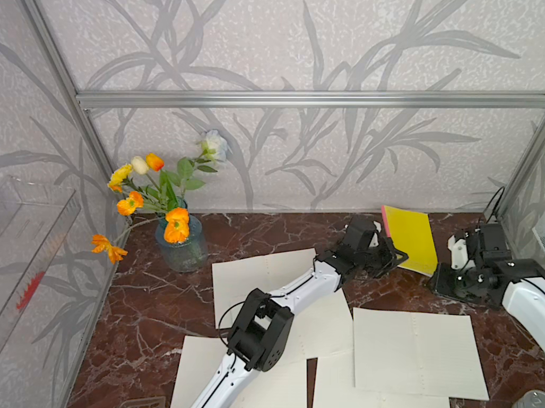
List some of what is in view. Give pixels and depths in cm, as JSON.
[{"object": "purple notebook green spine", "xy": [423, 353], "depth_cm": 92.9}, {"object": "glass vase with flowers", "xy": [150, 188], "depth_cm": 95.9}]
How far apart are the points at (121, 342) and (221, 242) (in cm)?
37.9
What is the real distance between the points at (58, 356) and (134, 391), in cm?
21.5
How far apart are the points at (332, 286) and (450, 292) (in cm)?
23.3
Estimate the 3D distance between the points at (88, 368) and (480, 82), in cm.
116.5
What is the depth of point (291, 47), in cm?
89.3
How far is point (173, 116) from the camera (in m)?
1.017
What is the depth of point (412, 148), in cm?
111.1
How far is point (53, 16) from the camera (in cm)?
83.2
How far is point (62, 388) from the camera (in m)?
0.934
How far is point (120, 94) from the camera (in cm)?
95.8
